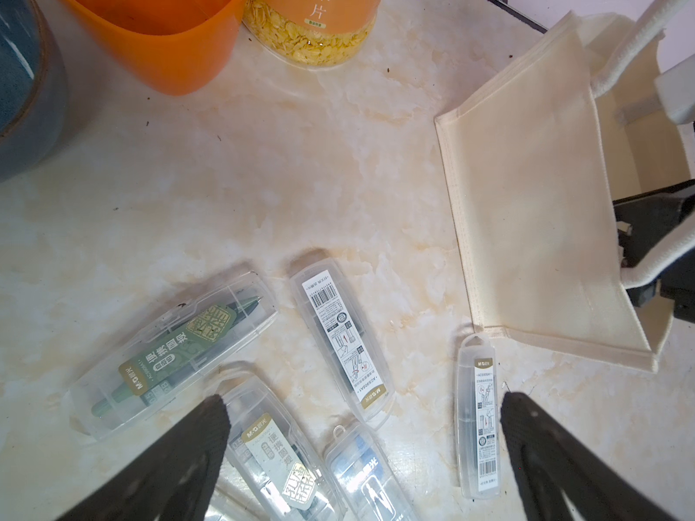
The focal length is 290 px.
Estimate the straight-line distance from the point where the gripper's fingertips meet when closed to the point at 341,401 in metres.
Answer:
0.172

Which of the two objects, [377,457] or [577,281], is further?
[377,457]

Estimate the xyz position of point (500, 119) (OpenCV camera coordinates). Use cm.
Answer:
(13.7, -11.8, 25.0)

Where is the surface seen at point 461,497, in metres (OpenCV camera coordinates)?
(0.112, 0.214, 0.284)

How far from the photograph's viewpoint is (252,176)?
0.250 metres

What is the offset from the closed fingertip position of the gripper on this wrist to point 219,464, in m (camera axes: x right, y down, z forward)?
(-0.046, 0.015, 0.002)

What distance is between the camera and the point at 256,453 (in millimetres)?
212

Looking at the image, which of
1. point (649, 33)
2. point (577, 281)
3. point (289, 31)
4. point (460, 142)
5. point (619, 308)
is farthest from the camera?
point (460, 142)

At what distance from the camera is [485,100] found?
0.859ft

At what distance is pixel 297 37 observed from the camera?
243mm

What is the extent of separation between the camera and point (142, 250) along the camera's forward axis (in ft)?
0.720

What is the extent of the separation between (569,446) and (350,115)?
0.938 ft

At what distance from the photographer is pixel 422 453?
274 mm

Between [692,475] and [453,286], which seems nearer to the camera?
[453,286]

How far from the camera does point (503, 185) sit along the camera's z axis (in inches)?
10.13

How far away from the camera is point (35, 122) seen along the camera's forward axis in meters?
0.161

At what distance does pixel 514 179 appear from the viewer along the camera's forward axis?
0.806ft

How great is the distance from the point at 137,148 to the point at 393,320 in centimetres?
24.9

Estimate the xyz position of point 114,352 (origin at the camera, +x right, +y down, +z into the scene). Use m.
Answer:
(-0.157, 0.058, 0.208)

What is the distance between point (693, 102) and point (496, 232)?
0.144m

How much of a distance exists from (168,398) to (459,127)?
0.338 metres

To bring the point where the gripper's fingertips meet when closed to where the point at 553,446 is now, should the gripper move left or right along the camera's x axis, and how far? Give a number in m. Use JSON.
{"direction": "right", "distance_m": 0.048}

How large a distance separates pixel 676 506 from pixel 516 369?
1.093 feet

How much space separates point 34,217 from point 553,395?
50.1 cm

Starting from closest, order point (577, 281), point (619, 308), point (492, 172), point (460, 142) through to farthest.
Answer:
1. point (619, 308)
2. point (577, 281)
3. point (492, 172)
4. point (460, 142)

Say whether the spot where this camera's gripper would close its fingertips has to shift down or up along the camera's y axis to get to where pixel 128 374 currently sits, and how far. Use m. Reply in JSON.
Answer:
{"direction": "down", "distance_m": 0.020}

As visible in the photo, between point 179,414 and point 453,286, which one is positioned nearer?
point 179,414
